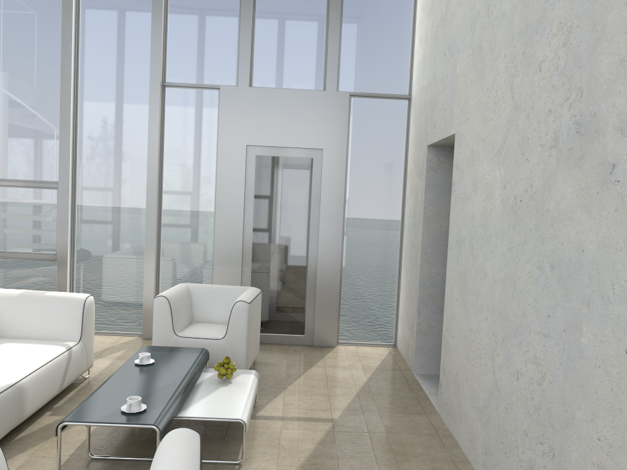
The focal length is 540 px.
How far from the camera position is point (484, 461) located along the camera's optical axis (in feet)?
10.1

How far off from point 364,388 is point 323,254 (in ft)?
5.40

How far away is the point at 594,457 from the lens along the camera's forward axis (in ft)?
6.45

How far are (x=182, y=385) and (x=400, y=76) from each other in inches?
157

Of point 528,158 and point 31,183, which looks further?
point 31,183

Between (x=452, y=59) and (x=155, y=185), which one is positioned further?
(x=155, y=185)

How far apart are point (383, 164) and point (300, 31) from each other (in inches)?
64.9

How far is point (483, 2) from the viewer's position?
3489 millimetres

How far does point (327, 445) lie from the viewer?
347 cm

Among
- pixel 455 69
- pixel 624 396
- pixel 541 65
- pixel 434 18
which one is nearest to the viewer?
pixel 624 396

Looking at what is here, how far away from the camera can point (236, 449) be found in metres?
3.35

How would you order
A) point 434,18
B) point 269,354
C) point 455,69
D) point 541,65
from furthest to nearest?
1. point 269,354
2. point 434,18
3. point 455,69
4. point 541,65

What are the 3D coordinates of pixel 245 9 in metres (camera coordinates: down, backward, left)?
(-2.32, -5.59, 0.70)

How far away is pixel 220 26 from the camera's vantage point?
18.7 ft

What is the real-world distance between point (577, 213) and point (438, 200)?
2.77m

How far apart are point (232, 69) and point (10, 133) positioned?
2443 mm

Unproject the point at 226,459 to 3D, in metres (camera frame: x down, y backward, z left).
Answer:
(1.33, -3.22, 0.51)

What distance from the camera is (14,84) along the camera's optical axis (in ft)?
18.7

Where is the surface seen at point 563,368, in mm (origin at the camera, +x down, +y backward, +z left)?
(549, -2227, -1026)

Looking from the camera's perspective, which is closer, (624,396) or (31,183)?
(624,396)

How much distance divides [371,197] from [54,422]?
3646 mm

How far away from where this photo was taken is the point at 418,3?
18.4 ft

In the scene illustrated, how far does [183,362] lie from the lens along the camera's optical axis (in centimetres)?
377
